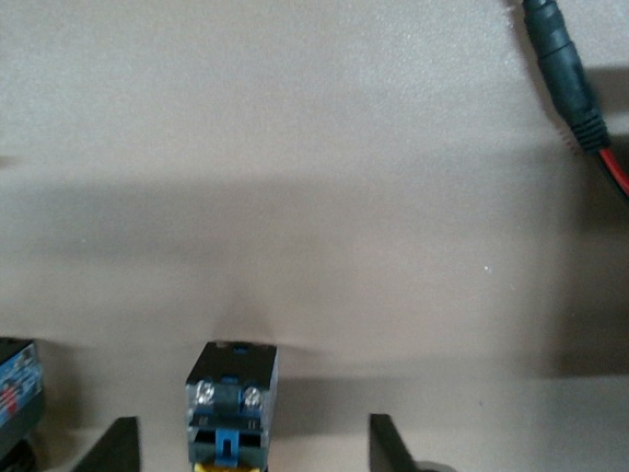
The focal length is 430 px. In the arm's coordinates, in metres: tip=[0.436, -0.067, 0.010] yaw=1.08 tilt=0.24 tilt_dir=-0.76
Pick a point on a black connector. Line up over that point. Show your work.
Black connector: at (574, 99)
Spot straight below the gripper: (255, 428)
Error right in the picture ≈ 0.109 m
Error up in the picture ≈ 0.117 m
Picture right, in the arm's axes = (cos(yaw), sin(yaw)) = (cos(1.08), sin(1.08)) = (0.471, 0.882)
Picture up, in the arm's axes = (-sin(yaw), cos(yaw)) = (-0.882, 0.471)
Move = error right · picture right + error up · picture up = 0.109 · (0.471, 0.882) + 0.117 · (-0.882, 0.471) = (-0.052, 0.151) m
New position = tip + move = (0.436, -0.067) + (-0.052, 0.151) = (0.384, 0.084) m
Distance to move = √((-0.052)² + 0.151²) = 0.160 m
Lined up to begin with (within 0.02 m)? 0.160 ≥ 0.02, so no
